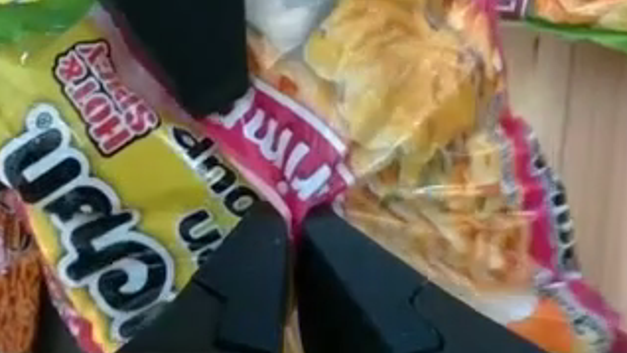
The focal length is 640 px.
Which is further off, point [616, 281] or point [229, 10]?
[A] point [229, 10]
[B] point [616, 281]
[B] point [616, 281]

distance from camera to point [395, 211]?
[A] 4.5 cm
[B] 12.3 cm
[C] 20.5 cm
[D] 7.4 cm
[B] 12.3 cm

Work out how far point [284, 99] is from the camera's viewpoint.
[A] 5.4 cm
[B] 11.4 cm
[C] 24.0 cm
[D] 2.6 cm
[B] 11.4 cm

